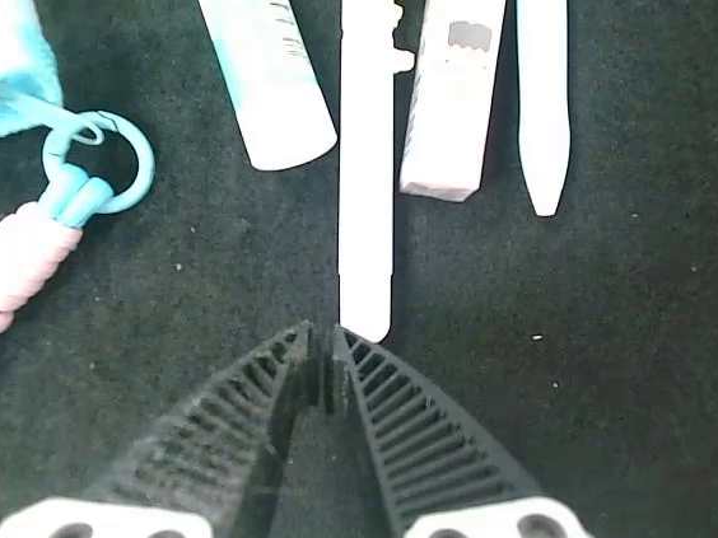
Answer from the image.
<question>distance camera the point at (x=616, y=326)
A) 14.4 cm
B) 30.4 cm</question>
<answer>A</answer>
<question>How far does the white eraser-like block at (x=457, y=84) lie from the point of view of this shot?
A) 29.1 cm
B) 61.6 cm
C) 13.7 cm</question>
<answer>C</answer>
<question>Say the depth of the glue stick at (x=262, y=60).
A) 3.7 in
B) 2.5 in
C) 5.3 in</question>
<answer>C</answer>
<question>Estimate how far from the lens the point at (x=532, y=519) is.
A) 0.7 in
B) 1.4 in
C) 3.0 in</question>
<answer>C</answer>
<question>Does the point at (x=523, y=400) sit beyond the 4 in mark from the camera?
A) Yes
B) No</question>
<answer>A</answer>
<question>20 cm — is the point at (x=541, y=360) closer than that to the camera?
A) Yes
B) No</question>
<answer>A</answer>
